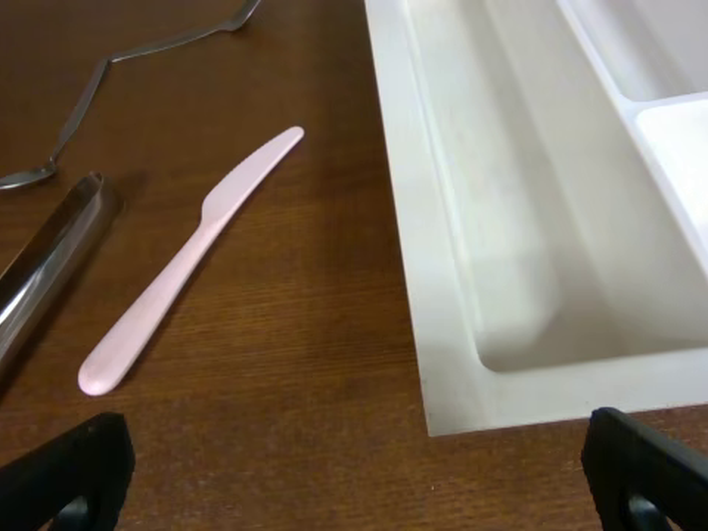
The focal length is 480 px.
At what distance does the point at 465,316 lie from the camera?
0.525 ft

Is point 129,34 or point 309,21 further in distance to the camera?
point 129,34

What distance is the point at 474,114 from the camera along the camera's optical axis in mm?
263

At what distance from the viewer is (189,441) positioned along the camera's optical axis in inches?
7.77

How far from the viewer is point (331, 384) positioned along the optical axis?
199 mm

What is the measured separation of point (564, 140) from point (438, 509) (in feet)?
0.578

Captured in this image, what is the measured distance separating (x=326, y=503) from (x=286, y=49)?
0.282m

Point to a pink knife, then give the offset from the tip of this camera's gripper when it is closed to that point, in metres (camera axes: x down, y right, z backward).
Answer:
(191,252), offset (-0.040, -0.083, -0.149)

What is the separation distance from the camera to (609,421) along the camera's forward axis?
8.7cm

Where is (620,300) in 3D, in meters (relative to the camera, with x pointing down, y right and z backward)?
(0.014, 0.107, -0.190)

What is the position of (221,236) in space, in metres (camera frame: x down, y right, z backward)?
(-0.015, -0.069, -0.250)

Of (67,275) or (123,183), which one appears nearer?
(67,275)

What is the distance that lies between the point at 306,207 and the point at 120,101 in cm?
17.7

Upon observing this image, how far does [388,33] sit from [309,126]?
76 millimetres

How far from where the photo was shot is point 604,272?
0.199 m

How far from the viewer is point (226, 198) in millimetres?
260

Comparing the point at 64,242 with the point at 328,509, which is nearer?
the point at 328,509

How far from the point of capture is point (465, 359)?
153 mm
